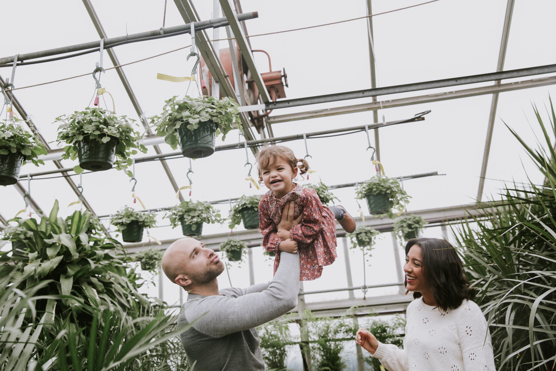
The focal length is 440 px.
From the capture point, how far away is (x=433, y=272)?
69.2 inches

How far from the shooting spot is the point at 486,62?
18.8 ft

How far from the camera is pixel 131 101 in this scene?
597cm

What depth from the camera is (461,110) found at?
20.2ft

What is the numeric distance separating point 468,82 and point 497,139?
8.05 ft

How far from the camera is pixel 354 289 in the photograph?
7.65 m

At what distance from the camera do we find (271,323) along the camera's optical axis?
6.91 m

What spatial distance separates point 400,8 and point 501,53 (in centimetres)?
152

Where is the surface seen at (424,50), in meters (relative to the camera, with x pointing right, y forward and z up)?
(1.90, 5.73, 1.75)

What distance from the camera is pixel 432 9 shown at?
5414 mm

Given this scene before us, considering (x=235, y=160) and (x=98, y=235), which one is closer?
(x=98, y=235)

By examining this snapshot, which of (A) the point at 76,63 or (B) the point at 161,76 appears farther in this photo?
(A) the point at 76,63

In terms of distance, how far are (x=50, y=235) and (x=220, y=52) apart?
128 inches

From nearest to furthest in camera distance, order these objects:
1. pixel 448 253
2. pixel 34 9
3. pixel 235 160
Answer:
pixel 448 253 → pixel 34 9 → pixel 235 160

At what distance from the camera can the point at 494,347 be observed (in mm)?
2324

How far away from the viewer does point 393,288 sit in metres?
7.64

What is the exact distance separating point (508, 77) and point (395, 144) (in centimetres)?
255

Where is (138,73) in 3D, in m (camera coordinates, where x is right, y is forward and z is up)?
(-1.85, 5.84, 1.48)

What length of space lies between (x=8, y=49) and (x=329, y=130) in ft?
13.2

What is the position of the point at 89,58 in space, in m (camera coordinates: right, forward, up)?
(-2.39, 5.62, 1.61)

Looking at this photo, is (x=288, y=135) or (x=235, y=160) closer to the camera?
(x=288, y=135)

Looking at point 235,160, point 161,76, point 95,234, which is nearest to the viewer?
point 161,76

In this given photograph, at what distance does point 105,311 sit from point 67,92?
4.51 meters
